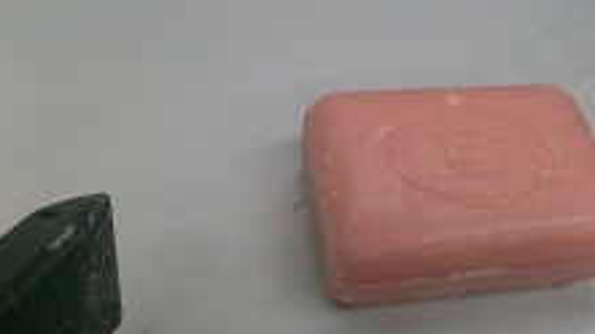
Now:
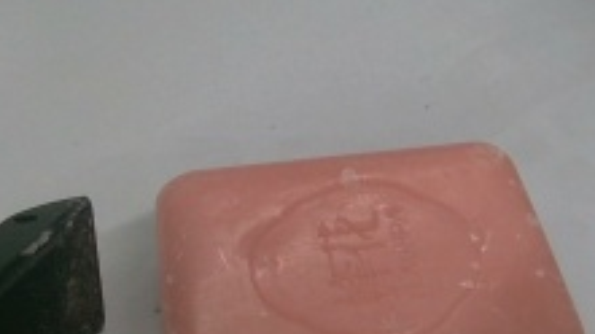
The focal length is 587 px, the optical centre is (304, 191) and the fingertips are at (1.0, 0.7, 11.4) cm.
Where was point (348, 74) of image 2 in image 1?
[432, 49]
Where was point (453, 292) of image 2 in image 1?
[536, 177]
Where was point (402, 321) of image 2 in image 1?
[500, 194]
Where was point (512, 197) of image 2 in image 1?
[576, 121]
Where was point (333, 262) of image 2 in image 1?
[447, 153]
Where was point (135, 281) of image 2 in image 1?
[279, 183]
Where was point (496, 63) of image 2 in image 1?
[550, 45]
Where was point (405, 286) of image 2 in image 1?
[500, 172]
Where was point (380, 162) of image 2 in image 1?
[476, 93]
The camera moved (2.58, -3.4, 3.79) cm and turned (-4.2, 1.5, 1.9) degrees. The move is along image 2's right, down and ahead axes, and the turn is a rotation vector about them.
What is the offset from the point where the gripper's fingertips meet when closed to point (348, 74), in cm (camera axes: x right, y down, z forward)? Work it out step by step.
Same point in image 1: (432, 49)
Lens distortion: small
Corrected for the turn = (432, 49) rotated by (4.2, -1.5, -1.9) degrees = (413, -1)
Parallax in y = -1 − 74 = -75 px
Pixels from centre = -1 − 191 = -192 px
Depth = (focal length × move down − pixels from centre × move ahead) / parallax = (587 × (-3.4) − (-192) × 3.79) / (-75) = (-1995.8 − (-727.68)) / (-75) = -1268.12 / (-75) = 16.9 cm
Right of the camera = (x − centre x) × depth / focal length = (348 − 304) × 16.9 / 587 = 1.3 cm
Down from the camera = (y − centre y) × depth / focal length = (74 − 191) × 16.9 / 587 = -3.4 cm
From the fingertips = (right, down, depth) − fingertips = (1.3, -3.4, 16.9) − (1.0, 0.7, 11.4) = (0.3, -4.1, 5.5) cm
Between the fingers? no
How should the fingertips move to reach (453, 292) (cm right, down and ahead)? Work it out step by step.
Same point in image 1: (536, 177)
Lens distortion: small
Corrected for the turn = (536, 177) rotated by (4.2, -1.5, -1.9) degrees = (518, 127)
Parallax in y = 127 − 292 = -165 px
Pixels from centre = 127 − 191 = -64 px
Depth = (focal length × move down − pixels from centre × move ahead) / parallax = (587 × (-3.4) − (-64) × 3.79) / (-165) = (-1995.8 − (-242.56)) / (-165) = -1753.24 / (-165) = 10.6 cm
Right of the camera = (x − centre x) × depth / focal length = (453 − 304) × 10.6 / 587 = 2.7 cm
Down from the camera = (y − centre y) × depth / focal length = (292 − 191) × 10.6 / 587 = 1.8 cm
From the fingertips = (right, down, depth) − fingertips = (2.7, 1.8, 10.6) − (1.0, 0.7, 11.4) = (1.7, 1.1, -0.8) cm
Between the fingers? yes
